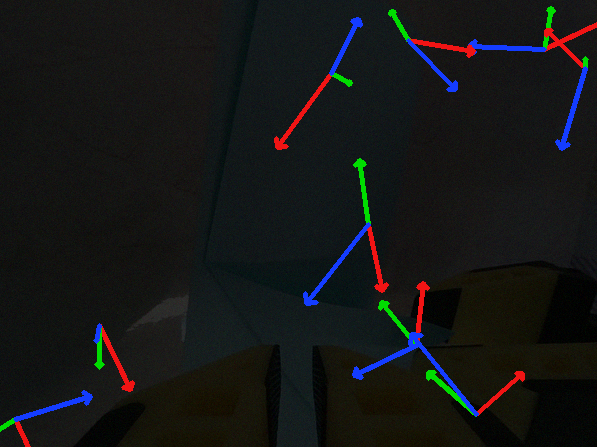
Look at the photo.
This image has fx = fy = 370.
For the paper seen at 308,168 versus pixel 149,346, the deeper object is the paper seen at 308,168.
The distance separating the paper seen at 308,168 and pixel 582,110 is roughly 16.1 inches.
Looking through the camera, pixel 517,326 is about 6.5 inches away.
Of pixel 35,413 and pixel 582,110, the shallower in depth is pixel 35,413.
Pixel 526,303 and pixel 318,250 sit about 3.9 inches from each other.
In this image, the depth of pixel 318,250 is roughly 5.7 inches.
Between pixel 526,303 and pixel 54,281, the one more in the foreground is pixel 54,281.
